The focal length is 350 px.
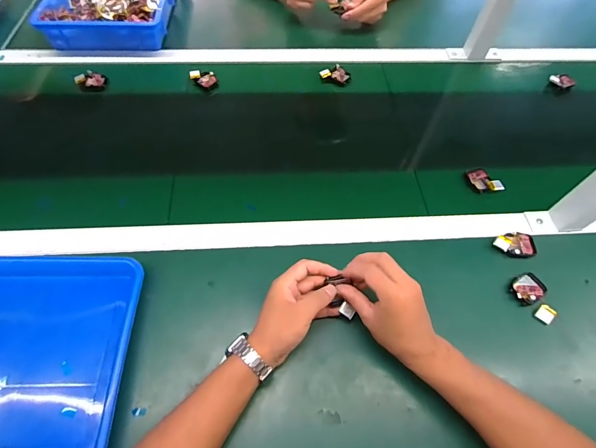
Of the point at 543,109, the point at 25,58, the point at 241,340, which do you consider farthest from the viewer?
the point at 543,109

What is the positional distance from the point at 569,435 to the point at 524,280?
0.671ft

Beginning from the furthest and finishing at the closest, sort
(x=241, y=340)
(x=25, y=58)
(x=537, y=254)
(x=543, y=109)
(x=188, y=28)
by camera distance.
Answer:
(x=188, y=28)
(x=543, y=109)
(x=25, y=58)
(x=537, y=254)
(x=241, y=340)

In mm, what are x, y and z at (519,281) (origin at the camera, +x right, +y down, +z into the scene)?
(312, 80, 492)

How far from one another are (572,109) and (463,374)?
0.665m

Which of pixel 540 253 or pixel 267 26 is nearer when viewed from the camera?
pixel 540 253

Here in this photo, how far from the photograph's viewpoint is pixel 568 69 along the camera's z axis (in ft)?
2.304

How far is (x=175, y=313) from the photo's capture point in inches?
17.95

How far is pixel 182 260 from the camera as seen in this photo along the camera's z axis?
0.481m

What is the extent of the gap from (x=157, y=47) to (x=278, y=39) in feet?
0.964

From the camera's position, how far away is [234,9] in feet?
2.906

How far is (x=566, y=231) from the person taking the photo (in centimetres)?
53.9

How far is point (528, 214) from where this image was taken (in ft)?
1.832

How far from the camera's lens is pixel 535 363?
1.476ft

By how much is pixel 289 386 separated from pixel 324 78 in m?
0.569

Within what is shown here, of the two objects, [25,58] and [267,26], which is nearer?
[25,58]

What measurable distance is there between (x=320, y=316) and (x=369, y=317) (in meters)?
0.070

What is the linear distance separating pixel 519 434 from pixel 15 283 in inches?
23.92

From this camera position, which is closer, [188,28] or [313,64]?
[313,64]

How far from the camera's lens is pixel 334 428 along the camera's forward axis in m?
0.400

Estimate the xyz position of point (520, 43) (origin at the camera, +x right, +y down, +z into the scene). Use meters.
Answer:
(0.762, -0.618, 1.201)

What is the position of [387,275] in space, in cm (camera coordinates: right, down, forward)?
(10.0, 5.7, 39.2)

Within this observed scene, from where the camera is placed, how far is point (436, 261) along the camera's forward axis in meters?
0.514
